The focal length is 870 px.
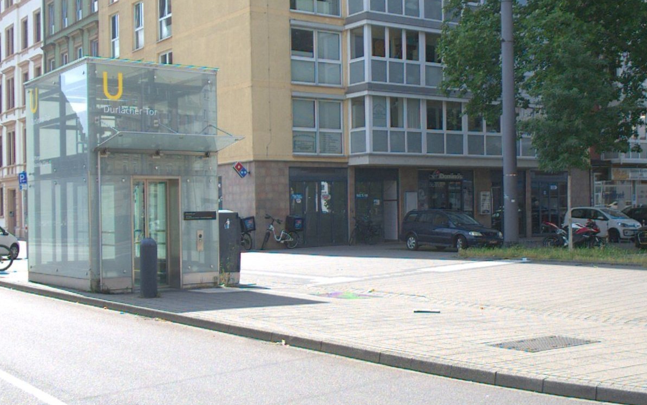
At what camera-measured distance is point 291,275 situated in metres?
21.1

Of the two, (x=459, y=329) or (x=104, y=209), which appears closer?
(x=459, y=329)

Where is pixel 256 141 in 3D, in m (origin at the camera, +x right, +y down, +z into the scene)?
(-2.55, -2.24, 33.54)

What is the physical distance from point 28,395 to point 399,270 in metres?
13.5

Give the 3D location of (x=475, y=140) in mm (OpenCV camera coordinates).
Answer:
(6668, -2588, 38543)

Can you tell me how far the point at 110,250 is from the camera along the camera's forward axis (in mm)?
16625

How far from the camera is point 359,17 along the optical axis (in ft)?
116

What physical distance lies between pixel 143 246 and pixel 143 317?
7.08 feet

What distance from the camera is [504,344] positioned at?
33.0 ft

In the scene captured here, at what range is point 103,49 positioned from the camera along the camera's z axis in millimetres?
45714

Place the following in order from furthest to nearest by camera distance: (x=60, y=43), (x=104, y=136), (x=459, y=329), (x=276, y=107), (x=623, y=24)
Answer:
(x=60, y=43), (x=276, y=107), (x=623, y=24), (x=104, y=136), (x=459, y=329)

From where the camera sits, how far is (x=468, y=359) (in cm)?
911

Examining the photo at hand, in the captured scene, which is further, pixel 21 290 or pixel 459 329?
pixel 21 290

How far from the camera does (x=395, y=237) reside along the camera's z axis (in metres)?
38.0

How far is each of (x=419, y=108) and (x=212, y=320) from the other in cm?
2541

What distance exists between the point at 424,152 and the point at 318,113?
4890mm

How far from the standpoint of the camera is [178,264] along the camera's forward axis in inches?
691

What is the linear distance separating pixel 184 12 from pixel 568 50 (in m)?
19.5

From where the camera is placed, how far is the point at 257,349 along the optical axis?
1043 centimetres

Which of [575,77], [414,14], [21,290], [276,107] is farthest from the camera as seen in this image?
[414,14]

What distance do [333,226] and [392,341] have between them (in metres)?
25.5

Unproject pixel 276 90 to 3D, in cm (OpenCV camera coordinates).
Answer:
(-183, -416, 3404)

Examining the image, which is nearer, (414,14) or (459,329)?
(459,329)
